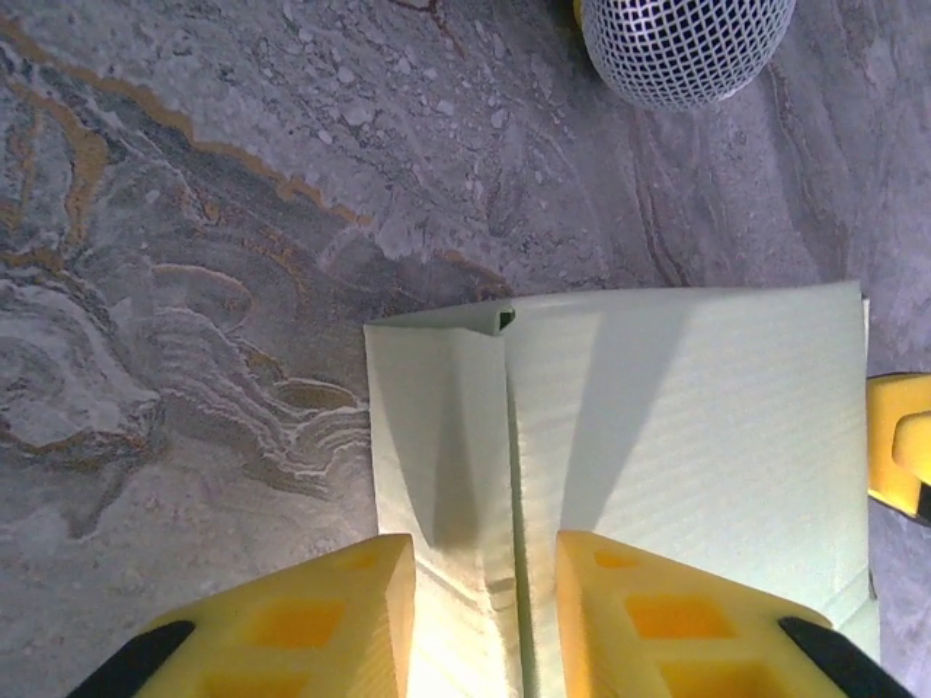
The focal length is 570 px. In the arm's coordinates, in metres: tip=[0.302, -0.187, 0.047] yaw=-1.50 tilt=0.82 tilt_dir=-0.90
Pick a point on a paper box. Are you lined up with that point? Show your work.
Paper box: pixel (684, 438)
Going straight down, the gripper lands at: (480, 564)
Gap right in the image ≈ 0.044 m
Gap up in the image ≈ 0.017 m
Image right, in the arm's axes = (cos(yaw), sin(yaw)) = (cos(-1.50), sin(-1.50)) = (0.071, -0.997)
Image up, in the arm's axes = (-sin(yaw), cos(yaw)) = (0.997, 0.071)
Move = gap right * image right + gap up * image up = 0.044 * (0.071, -0.997) + 0.017 * (0.997, 0.071) = (0.020, -0.043) m
Goal = tip + move = (0.302, -0.187) + (0.020, -0.043) = (0.322, -0.230) m
Distance to move = sqrt(0.020^2 + (-0.043)^2) = 0.047 m
Lined up (within 0.02 m)? 0.047 >= 0.02, so no
